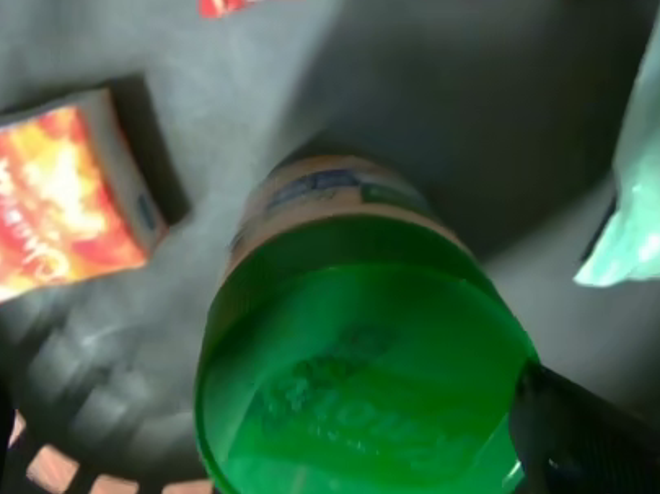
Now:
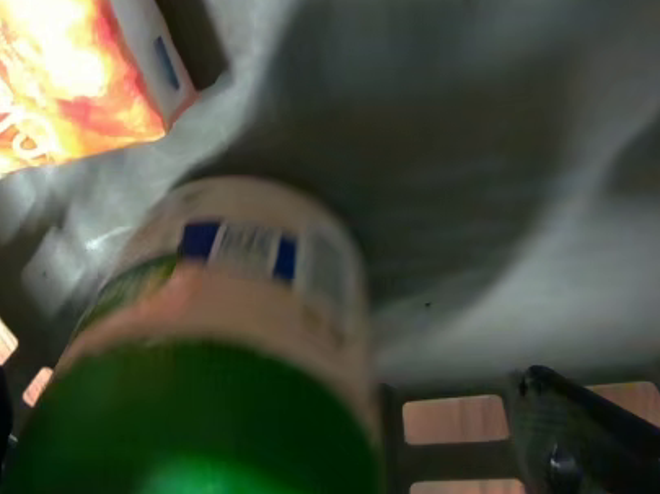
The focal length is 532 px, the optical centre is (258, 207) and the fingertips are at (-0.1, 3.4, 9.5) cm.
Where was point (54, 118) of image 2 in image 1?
[67, 253]
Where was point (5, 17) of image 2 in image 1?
[38, 189]
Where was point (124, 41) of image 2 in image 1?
[118, 203]
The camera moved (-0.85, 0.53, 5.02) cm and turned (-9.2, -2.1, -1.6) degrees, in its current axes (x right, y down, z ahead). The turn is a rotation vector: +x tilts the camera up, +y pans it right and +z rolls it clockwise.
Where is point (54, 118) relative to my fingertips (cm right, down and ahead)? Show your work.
In image 1: (67, 253)
Lens distortion: small
With the camera's turn undone = (67, 253) rotated by (9.2, 2.1, 1.6) degrees = (89, 162)
Shift in y = 162 − 118 = 44 px
Pixels from centre = 162 − 207 = -45 px
Depth = (focal length × move down − pixels from centre × move ahead) / shift = (532 × 0.53 − (-45) × 5.02) / 44 = (281.96 − (-225.9)) / 44 = 507.86 / 44 = 11.5 cm
Right of the camera = (x − centre x) × depth / focal length = (54 − 258) × 11.5 / 532 = -4.4 cm
Down from the camera = (y − centre y) × depth / focal length = (118 − 207) × 11.5 / 532 = -1.9 cm
Offset = (right, down, depth) − fingertips = (-4.4, -1.9, 11.5) − (-0.1, 3.4, 9.5) = (-4.3, -5.3, 2.0) cm
Between the fingers? no
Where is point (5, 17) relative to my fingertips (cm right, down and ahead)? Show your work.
In image 1: (38, 189)
Lens distortion: small
With the camera's turn undone = (38, 189) rotated by (9.2, 2.1, 1.6) degrees = (58, 97)
Shift in y = 97 − 17 = 80 px
Pixels from centre = 97 − 207 = -110 px
Depth = (focal length × move down − pixels from centre × move ahead) / shift = (532 × 0.53 − (-110) × 5.02) / 80 = (281.96 − (-552.2)) / 80 = 834.16 / 80 = 10.4 cm
Right of the camera = (x − centre x) × depth / focal length = (5 − 258) × 10.4 / 532 = -4.9 cm
Down from the camera = (y − centre y) × depth / focal length = (17 − 207) × 10.4 / 532 = -3.7 cm
Offset = (right, down, depth) − fingertips = (-4.9, -3.7, 10.4) − (-0.1, 3.4, 9.5) = (-4.8, -7.1, 0.9) cm
Between the fingers? no
